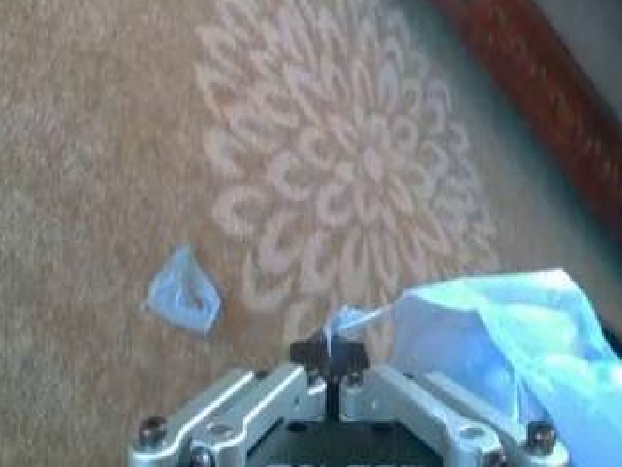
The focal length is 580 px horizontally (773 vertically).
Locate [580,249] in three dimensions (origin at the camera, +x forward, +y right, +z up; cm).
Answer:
(90.8, 41.7, -1.6)

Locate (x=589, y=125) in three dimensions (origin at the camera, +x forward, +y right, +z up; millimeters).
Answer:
(718, 345, 102)

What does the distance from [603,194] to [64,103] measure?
0.669m

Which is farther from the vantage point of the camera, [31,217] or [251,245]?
[251,245]

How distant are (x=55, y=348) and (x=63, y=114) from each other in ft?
0.426

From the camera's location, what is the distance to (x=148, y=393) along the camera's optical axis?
404 millimetres

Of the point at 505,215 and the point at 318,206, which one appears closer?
the point at 318,206

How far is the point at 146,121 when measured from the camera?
0.460m

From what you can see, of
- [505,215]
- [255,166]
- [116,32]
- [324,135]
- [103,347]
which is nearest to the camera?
[103,347]

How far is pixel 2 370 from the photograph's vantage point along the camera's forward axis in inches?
13.57

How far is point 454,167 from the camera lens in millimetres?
741

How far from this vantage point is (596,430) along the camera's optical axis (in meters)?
0.206

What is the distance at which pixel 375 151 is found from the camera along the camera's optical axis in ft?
2.117

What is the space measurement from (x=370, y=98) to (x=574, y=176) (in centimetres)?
30.1

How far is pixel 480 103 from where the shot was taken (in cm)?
83.2

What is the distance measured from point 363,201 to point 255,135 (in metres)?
0.137

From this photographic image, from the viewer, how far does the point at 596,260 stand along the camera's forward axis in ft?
3.060
